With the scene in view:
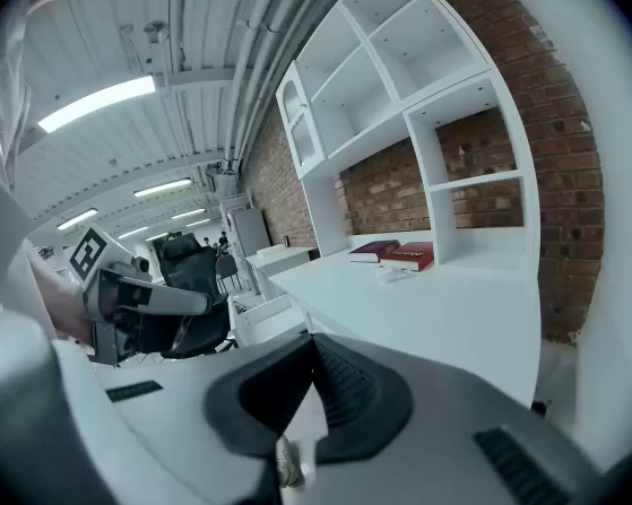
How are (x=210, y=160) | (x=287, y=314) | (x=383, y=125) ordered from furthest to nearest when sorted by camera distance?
(x=210, y=160), (x=287, y=314), (x=383, y=125)

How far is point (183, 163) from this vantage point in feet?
8.561

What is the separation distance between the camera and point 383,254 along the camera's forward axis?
28.41 inches

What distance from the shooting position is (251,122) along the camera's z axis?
1.865 m

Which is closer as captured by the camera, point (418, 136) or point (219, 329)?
point (418, 136)

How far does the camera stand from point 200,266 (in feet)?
4.151

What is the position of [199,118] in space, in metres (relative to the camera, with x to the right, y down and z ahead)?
(-1.733, -2.016, 1.839)

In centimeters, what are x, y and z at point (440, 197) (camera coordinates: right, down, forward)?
(40.9, -18.1, 47.5)

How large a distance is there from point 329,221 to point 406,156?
589mm

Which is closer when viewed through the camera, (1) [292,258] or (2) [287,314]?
(2) [287,314]

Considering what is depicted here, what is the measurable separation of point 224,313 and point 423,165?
145.0 cm

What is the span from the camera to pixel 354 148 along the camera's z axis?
2.179 ft

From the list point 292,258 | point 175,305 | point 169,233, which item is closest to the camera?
point 175,305

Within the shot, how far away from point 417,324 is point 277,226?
2495mm

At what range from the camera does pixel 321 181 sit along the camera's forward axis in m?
1.060

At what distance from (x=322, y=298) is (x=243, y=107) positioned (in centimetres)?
235.3

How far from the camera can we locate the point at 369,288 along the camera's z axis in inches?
19.79

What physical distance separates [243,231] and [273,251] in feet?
3.502

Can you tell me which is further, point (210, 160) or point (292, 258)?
point (210, 160)

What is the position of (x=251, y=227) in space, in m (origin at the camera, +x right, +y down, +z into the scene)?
(-1.133, -0.437, 2.866)

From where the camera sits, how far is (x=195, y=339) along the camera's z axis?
929 millimetres

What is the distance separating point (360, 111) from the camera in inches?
28.97

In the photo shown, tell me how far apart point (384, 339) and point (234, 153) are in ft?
11.355
